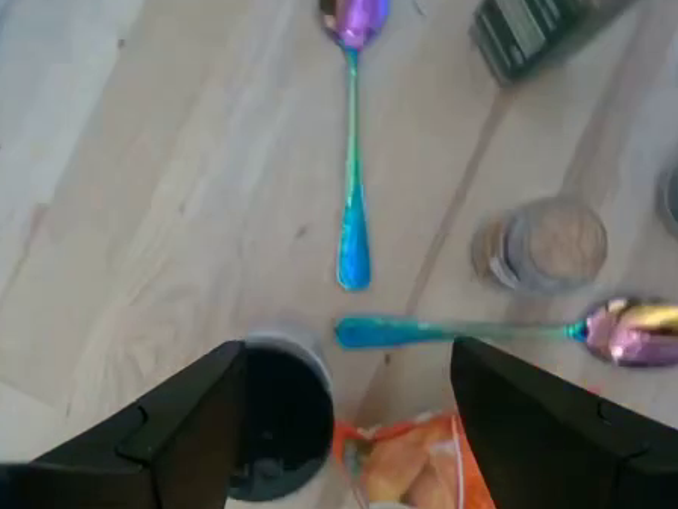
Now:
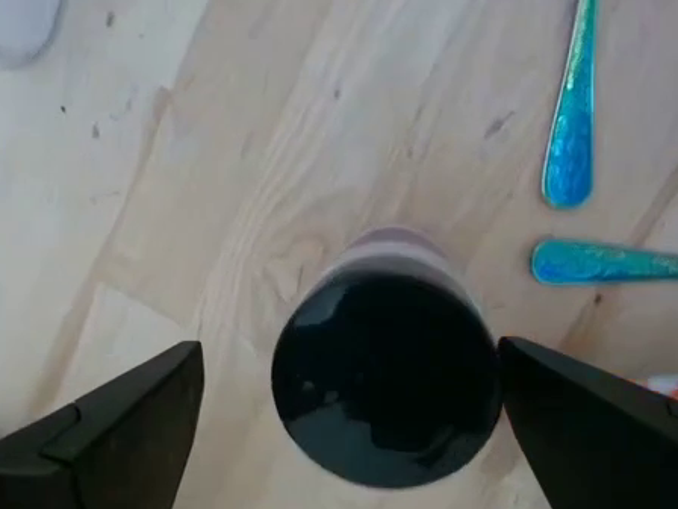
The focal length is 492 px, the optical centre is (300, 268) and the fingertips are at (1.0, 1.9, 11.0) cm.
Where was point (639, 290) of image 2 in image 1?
[414, 348]
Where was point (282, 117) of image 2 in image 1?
[140, 227]
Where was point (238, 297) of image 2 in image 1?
[104, 376]
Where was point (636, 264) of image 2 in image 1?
[409, 329]
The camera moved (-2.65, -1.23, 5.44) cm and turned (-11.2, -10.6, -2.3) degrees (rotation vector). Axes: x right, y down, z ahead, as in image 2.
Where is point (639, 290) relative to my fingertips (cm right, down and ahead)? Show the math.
Same point in image 1: (414, 348)
Lens distortion: small
Corrected for the turn = (414, 348) rotated by (11.2, 10.6, 2.3) degrees = (512, 259)
Shift in x = 512 - 639 = -127 px
Pixels from centre = 512 - 300 = 212 px
Depth = (focal length * move right - pixels from centre * move ahead) / shift = (492 * (-2.65) - 212 * 5.44) / (-127) = (-1303.8 - 1153.28) / (-127) = -2457.08 / (-127) = 19.3 cm
Right of the camera ~ 13.5 cm
Down from the camera ~ 0.8 cm
Offset = (right, down, depth) - fingertips = (13.5, 0.8, 19.3) - (1.0, 1.9, 11.0) = (12.5, -1.1, 8.3) cm
Between the fingers? no
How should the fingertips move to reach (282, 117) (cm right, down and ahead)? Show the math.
Same point in image 1: (140, 227)
Lens distortion: small
Corrected for the turn = (140, 227) rotated by (11.2, 10.6, 2.3) degrees = (236, 126)
Shift in x = 236 - 282 = -46 px
Pixels from centre = 236 - 300 = -64 px
Depth = (focal length * move right - pixels from centre * move ahead) / shift = (492 * (-2.65) - (-64) * 5.44) / (-46) = (-1303.8 - (-348.16)) / (-46) = -955.64 / (-46) = 20.8 cm
Right of the camera = (x - centre x) * depth / focal length = (282 - 300) * 20.8 / 492 = -0.8 cm
Down from the camera = (y - centre y) * depth / focal length = (117 - 268) * 20.8 / 492 = -6.4 cm
Offset = (right, down, depth) - fingertips = (-0.8, -6.4, 20.8) - (1.0, 1.9, 11.0) = (-1.8, -8.3, 9.8) cm
Between the fingers? no
